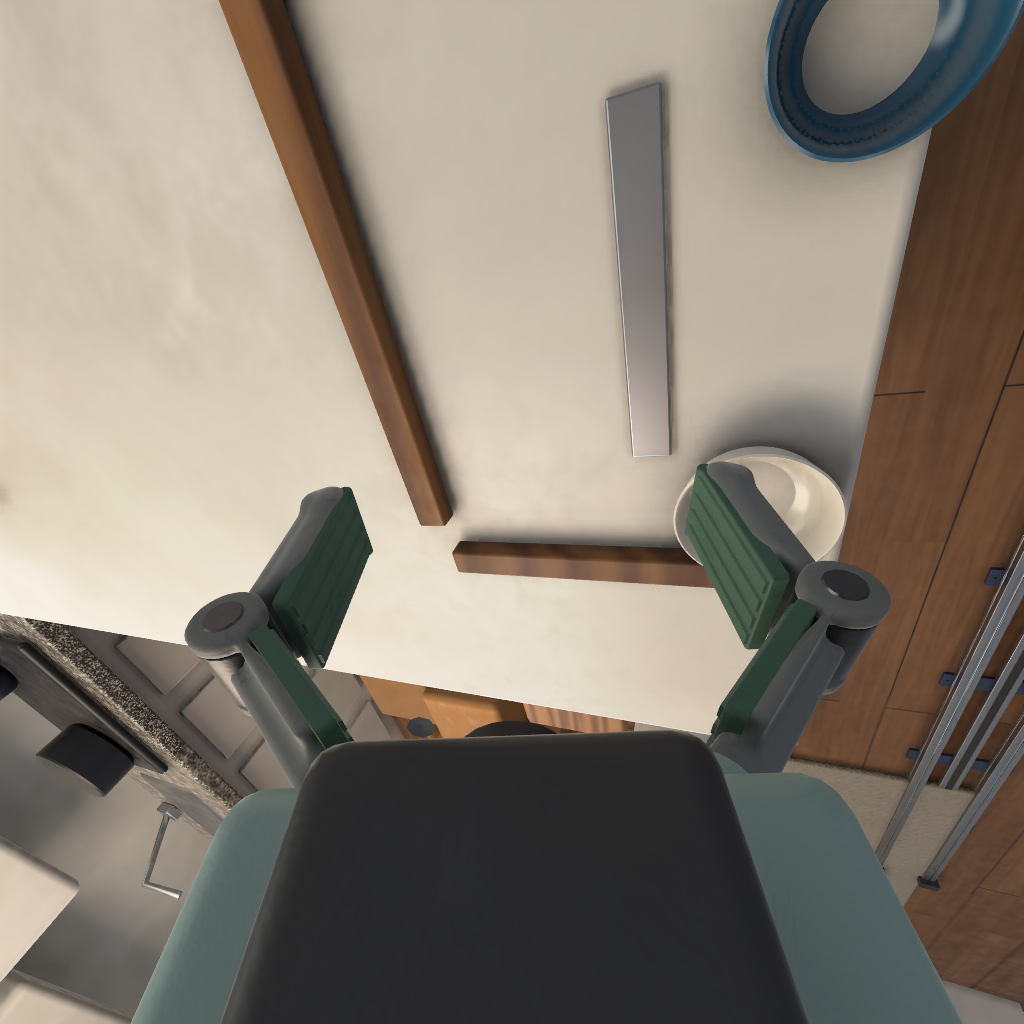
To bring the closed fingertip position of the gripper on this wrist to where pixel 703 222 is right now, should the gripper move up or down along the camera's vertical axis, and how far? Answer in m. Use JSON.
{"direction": "up", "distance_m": 0.169}

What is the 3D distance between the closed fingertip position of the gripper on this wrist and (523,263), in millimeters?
244

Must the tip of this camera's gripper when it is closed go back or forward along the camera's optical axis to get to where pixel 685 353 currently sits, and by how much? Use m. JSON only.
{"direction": "forward", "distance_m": 0.177}

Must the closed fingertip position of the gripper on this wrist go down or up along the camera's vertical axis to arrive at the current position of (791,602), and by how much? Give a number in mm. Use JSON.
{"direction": "down", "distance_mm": 20}

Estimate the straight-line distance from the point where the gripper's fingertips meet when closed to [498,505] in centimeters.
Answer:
30.6

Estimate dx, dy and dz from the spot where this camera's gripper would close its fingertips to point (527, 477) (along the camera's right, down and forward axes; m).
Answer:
(0.010, -0.030, 0.276)

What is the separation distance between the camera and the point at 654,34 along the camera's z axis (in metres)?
0.233

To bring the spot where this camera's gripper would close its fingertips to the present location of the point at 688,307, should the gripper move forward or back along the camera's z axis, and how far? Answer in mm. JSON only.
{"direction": "forward", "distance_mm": 161}

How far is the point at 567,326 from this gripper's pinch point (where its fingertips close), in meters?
0.234

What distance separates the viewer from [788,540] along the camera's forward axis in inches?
3.91

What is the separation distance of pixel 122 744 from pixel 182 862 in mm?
2010

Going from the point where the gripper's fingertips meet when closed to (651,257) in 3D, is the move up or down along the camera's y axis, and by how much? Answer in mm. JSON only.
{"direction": "up", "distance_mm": 156}

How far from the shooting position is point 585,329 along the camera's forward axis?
325 mm

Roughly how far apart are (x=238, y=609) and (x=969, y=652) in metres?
2.012

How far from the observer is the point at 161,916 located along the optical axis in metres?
2.755

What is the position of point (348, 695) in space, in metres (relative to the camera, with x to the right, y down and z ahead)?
(-0.908, 1.020, 2.553)

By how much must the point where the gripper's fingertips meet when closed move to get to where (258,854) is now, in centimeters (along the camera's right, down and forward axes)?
(-3.0, 3.7, -8.8)

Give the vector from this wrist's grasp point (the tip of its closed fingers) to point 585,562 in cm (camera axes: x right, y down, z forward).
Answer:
(6.4, 4.7, 28.3)

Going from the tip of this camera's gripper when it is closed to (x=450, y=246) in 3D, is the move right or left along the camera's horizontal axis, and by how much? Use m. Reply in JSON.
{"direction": "left", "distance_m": 0.046}

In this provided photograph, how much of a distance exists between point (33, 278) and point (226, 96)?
32.9 centimetres
